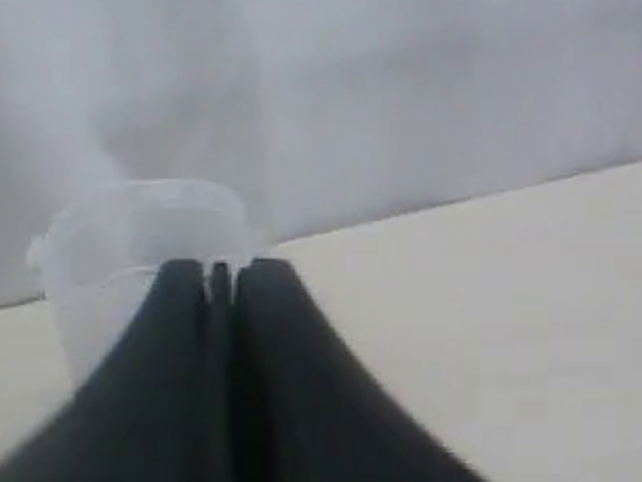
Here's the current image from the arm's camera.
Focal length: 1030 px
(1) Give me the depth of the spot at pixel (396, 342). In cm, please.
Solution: Approximately 59.7 centimetres.
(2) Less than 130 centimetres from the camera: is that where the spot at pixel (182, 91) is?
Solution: yes
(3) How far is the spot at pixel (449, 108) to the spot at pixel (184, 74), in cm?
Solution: Around 17.9 centimetres, point to point.
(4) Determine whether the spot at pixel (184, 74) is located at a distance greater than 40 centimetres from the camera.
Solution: yes
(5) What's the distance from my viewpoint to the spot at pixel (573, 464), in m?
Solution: Estimated at 0.516 metres.
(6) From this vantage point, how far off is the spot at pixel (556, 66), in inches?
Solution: Somewhere near 26.9 inches.
